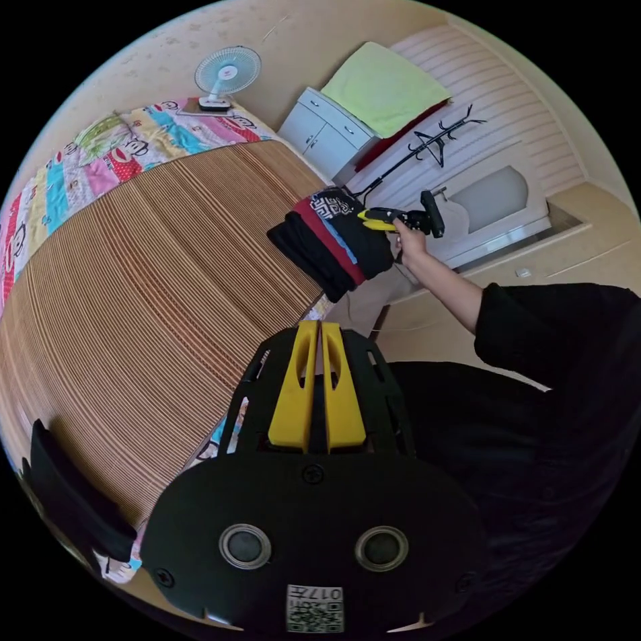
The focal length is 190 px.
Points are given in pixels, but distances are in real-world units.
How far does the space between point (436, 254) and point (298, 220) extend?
2139 mm

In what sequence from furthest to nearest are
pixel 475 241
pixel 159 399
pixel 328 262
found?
pixel 475 241
pixel 328 262
pixel 159 399

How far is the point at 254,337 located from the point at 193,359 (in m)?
0.162

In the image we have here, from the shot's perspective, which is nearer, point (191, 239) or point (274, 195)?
point (191, 239)

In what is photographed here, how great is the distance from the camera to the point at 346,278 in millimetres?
630

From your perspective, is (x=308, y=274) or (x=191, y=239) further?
(x=308, y=274)

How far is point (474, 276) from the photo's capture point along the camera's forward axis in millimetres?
1196

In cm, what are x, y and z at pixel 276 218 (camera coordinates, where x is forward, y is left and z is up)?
(61.4, 15.8, 36.2)

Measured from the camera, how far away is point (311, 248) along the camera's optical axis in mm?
569

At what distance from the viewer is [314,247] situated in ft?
1.858

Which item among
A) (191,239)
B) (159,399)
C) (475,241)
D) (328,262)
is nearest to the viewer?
(159,399)

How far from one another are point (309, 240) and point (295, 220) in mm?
73

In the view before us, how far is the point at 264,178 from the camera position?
632mm

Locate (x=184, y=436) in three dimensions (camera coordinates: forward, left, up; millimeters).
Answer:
(313, 309, -259)

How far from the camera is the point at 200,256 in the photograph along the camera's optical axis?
436 mm

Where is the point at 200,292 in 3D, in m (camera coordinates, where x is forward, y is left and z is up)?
(0.418, 0.299, 0.072)

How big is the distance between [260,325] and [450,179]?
6.999 ft

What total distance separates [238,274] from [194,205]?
28.7cm

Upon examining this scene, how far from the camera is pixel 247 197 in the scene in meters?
0.565

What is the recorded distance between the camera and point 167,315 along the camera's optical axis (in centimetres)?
35.9

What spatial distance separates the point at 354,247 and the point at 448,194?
1763 millimetres

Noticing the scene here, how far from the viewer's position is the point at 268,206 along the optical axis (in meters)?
0.610
